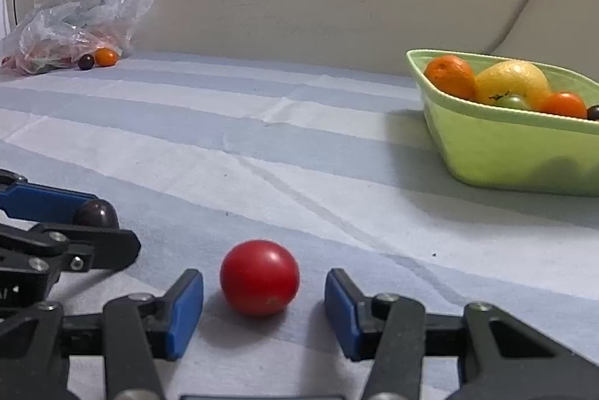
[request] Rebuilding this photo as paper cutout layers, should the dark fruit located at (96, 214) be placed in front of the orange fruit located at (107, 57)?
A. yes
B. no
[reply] A. yes
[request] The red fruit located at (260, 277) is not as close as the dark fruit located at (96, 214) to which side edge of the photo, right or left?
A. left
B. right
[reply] A. left
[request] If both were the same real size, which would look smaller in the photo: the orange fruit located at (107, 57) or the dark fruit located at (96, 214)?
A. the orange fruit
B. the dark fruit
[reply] A. the orange fruit
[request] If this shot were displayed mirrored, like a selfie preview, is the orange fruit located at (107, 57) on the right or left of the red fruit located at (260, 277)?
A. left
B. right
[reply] B. right
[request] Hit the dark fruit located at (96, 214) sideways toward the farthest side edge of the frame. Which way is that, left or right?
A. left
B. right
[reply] B. right
